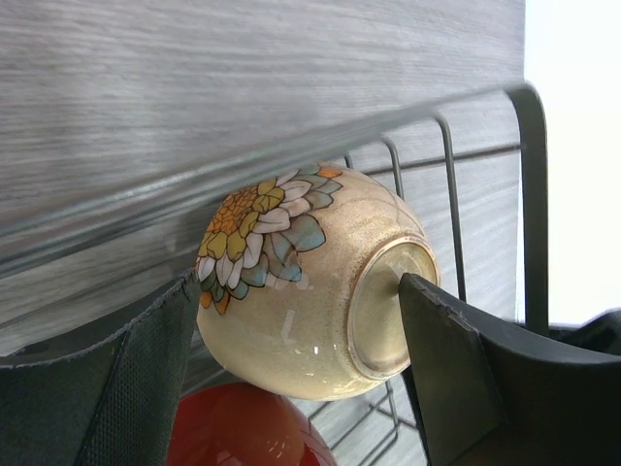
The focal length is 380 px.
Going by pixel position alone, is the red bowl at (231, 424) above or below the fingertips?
below
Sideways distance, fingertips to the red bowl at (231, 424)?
2.7 centimetres left
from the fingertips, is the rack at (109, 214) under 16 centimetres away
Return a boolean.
true
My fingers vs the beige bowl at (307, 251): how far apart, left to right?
0.2 centimetres right
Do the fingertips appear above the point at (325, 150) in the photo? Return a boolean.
false
